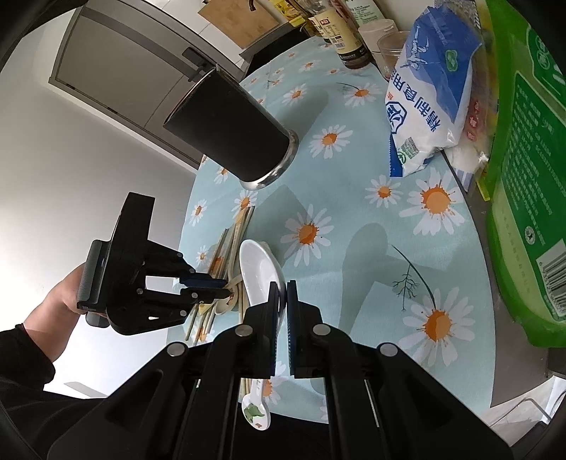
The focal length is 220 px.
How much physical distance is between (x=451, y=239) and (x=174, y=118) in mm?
301

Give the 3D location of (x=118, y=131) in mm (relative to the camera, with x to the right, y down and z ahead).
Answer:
(-1270, -811, 1196)

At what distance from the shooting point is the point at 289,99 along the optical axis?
372mm

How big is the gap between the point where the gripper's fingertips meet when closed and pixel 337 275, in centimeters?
8.1

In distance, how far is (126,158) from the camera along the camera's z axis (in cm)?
124.8

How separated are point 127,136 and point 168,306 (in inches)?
69.14

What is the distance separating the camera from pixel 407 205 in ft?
0.560

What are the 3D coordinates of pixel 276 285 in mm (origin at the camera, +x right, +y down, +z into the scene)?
(-2, 27, 112)

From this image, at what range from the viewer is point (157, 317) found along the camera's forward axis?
18.1 cm

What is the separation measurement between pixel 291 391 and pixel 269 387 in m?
0.028

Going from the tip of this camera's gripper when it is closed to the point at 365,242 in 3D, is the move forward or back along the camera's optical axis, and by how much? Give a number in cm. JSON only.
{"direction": "forward", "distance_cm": 5.7}

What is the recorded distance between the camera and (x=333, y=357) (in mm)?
62

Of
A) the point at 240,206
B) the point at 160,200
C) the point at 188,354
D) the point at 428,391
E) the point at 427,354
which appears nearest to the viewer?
the point at 428,391

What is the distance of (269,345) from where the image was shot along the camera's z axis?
0.071 metres

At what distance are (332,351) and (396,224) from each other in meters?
0.145

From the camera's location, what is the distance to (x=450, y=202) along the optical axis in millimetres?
144

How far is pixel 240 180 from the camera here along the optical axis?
0.348 metres

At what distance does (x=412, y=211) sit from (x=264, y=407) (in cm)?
19.6

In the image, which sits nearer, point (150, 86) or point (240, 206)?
point (240, 206)

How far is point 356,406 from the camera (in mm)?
42

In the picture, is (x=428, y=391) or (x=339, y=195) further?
(x=339, y=195)

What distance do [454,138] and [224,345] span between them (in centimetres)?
20.0

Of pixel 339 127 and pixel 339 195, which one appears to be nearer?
pixel 339 195

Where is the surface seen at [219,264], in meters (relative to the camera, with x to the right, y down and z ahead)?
(-0.091, 0.044, 0.310)

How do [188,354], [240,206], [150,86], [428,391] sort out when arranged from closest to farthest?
[428,391] < [188,354] < [240,206] < [150,86]

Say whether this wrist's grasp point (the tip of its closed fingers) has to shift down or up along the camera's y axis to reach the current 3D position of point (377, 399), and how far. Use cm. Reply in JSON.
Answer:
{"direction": "down", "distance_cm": 1.8}

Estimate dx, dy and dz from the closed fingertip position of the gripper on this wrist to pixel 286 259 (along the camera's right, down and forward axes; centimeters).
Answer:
(0.5, -0.9, 10.7)
